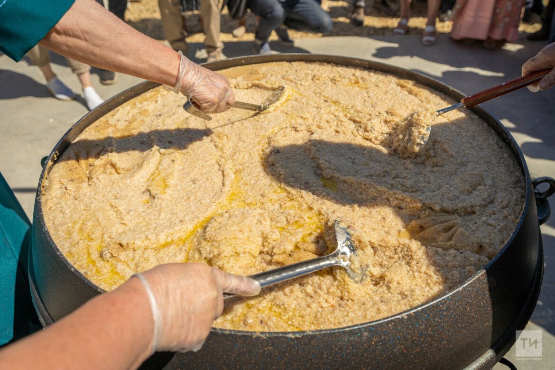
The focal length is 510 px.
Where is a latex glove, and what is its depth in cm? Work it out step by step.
Location: (189, 302)
Edges: (155, 326), (245, 277)
Apparent size = √((245 - 155)² + (326 - 277)²) = 102 px
Actual size ≈ 12.9 cm
Depth = focal length · actual size / apparent size = 510 · 12.9 / 102 = 64.5 cm
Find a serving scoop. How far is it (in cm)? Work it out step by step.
Location: (313, 263)
Edges: (224, 296), (355, 248)
Apparent size = √((355 - 224)² + (296 - 248)²) = 140 px
Actual size ≈ 21.5 cm
Depth = focal length · actual size / apparent size = 510 · 21.5 / 140 = 78.3 cm
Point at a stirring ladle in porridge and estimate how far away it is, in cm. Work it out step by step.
Location: (469, 102)
Edges: (413, 134), (549, 68)
Apparent size = √((549 - 413)² + (134 - 68)²) = 151 px
Actual size ≈ 29.5 cm
Depth = focal length · actual size / apparent size = 510 · 29.5 / 151 = 99.6 cm
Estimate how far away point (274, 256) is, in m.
0.846
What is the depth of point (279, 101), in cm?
118.1
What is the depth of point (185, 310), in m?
0.625
